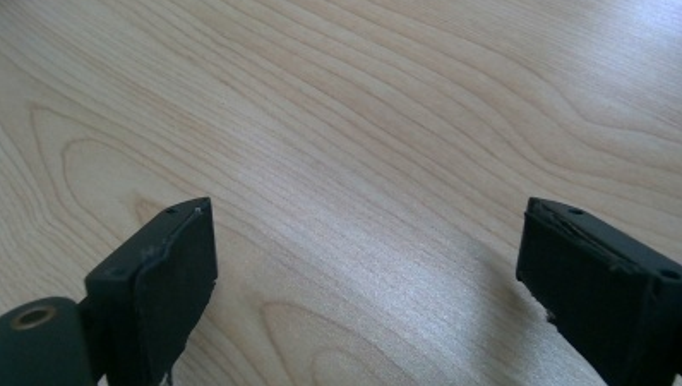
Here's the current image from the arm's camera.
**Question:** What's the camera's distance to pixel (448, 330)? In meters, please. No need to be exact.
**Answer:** 0.10

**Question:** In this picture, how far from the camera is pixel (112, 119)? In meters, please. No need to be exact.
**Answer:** 0.14

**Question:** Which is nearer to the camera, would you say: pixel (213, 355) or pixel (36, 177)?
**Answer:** pixel (213, 355)

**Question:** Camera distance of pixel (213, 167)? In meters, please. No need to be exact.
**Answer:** 0.13

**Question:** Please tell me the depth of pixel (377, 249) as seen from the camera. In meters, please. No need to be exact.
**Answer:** 0.11

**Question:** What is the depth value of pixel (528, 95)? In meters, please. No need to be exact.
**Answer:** 0.14

